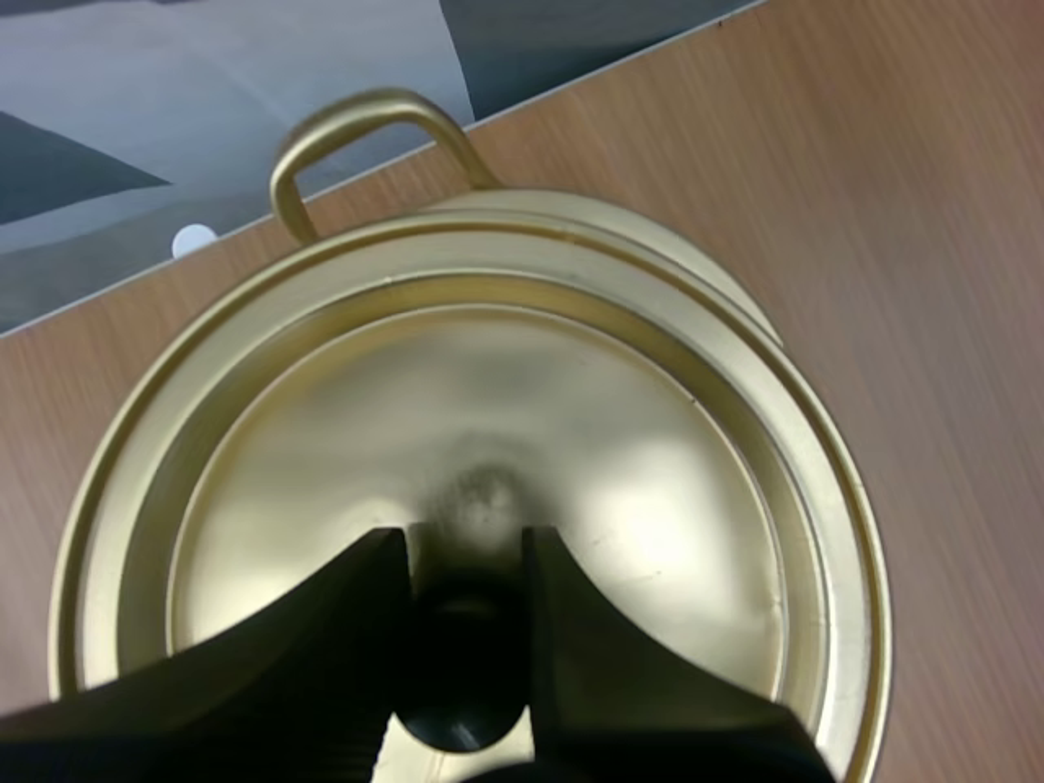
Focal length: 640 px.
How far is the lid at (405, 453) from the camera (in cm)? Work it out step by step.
Actual size ≈ 16.1 cm
Edge pixels: (116, 422), (867, 504)
Apparent size = √((867 - 116)² + (504 - 422)²) = 755 px
Depth = focal length · actual size / apparent size = 640 · 16.1 / 755 = 13.6 cm
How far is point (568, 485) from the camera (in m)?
0.143
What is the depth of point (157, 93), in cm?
20.9
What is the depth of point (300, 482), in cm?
14.3
